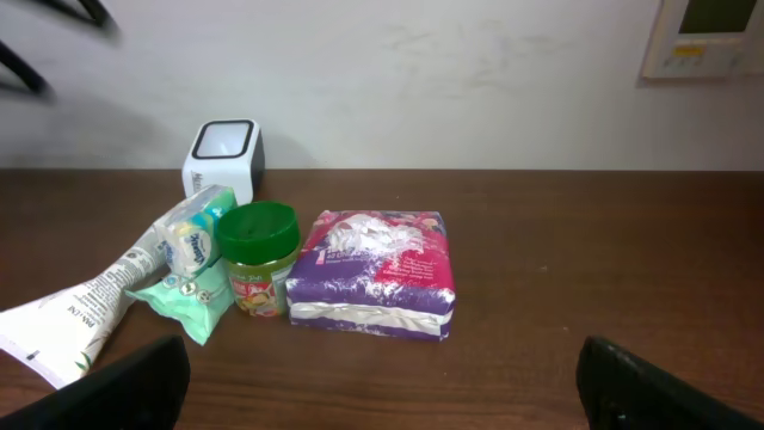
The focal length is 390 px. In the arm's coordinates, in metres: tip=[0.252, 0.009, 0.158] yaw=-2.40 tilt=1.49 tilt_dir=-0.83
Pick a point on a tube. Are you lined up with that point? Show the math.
Tube: at (56, 329)
Spot straight below the gripper: below the image
Offset right in the image ≈ -0.237 m
Offset up in the image ≈ 0.135 m
Image right, in the arm's axes = (cos(yaw), sin(yaw)) = (cos(-2.40), sin(-2.40)) = (-0.737, -0.675)
Image up, in the arm's axes = (-sin(yaw), cos(yaw)) = (0.675, -0.737)
Move = offset right * image right + offset up * image up = -0.237 * (-0.737, -0.675) + 0.135 * (0.675, -0.737) = (0.266, 0.060) m
Goal = tip + move = (0.252, 0.009) + (0.266, 0.060) = (0.518, 0.069) m
Distance to move = sqrt(0.266^2 + 0.060^2) = 0.273 m
Lined up (within 0.02 m)? 0.273 >= 0.02, so no
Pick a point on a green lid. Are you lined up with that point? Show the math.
Green lid: at (258, 231)
Spot straight below the gripper: below the image
Offset right in the image ≈ -0.101 m
Offset up in the image ≈ 0.198 m
Image right, in the arm's axes = (cos(yaw), sin(yaw)) = (cos(-2.40), sin(-2.40)) = (-0.737, -0.675)
Image up, in the arm's axes = (-sin(yaw), cos(yaw)) = (0.675, -0.737)
Move = offset right * image right + offset up * image up = -0.101 * (-0.737, -0.675) + 0.198 * (0.675, -0.737) = (0.208, -0.078) m
Goal = tip + move = (0.252, 0.009) + (0.208, -0.078) = (0.460, -0.069) m
Distance to move = sqrt(0.208^2 + (-0.078)^2) = 0.222 m
Lined up (within 0.02 m)? 0.222 >= 0.02, so no
